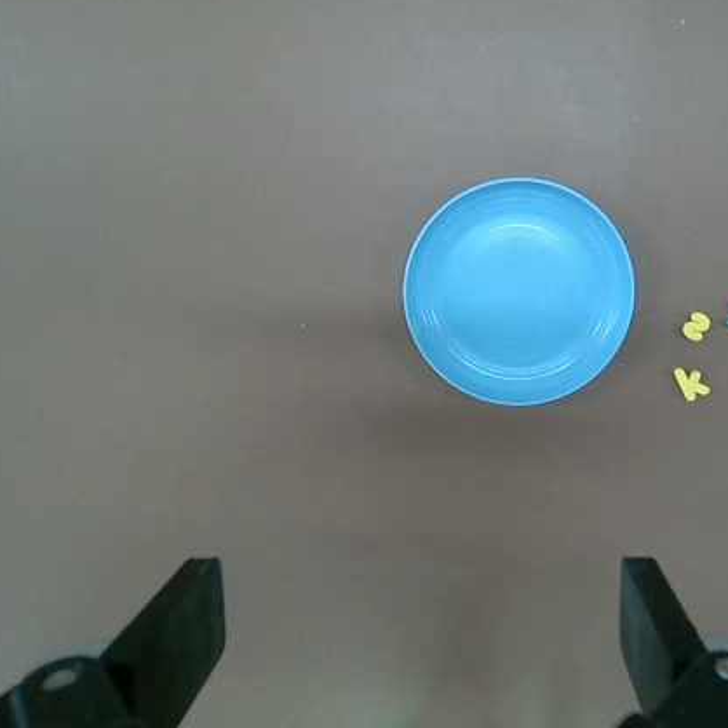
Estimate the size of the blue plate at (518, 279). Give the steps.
True span ≈ 19.5 cm
Edges: (404, 291), (633, 291)
Span in the image = 633 - 404 = 229 px
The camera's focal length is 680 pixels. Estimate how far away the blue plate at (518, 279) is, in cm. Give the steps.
Depth = focal length × true span / span in the image = 680 × 19.5 / 229 = 57.9 cm
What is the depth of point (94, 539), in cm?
66.6
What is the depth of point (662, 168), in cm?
57.8
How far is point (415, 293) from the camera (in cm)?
58.6
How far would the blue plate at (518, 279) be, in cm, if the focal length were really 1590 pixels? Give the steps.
Depth = focal length × true span / span in the image = 1590 × 19.5 / 229 = 135.4 cm
